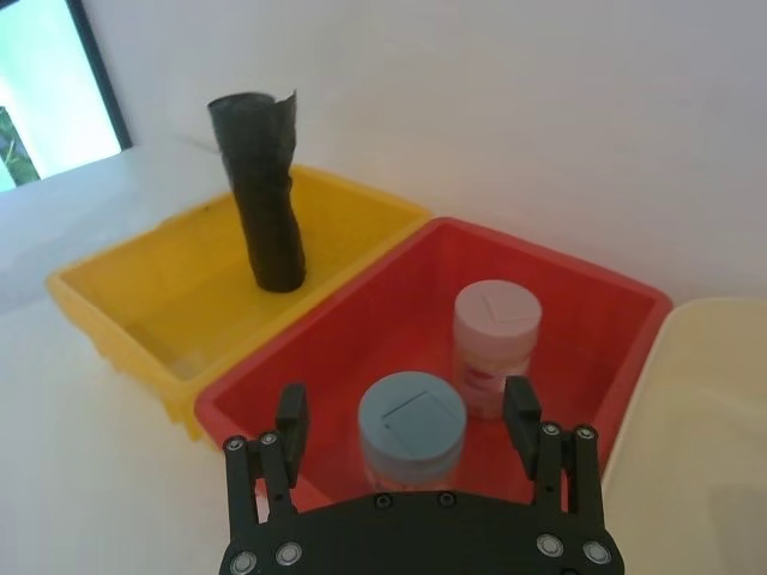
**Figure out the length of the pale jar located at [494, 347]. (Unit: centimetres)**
around 9.1 cm

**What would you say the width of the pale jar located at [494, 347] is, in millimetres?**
around 46 mm

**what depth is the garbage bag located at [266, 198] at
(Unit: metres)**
around 0.356 m

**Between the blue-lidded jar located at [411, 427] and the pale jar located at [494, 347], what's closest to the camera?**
the blue-lidded jar

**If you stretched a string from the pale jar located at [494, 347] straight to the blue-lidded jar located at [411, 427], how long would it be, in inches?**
around 3.1 in

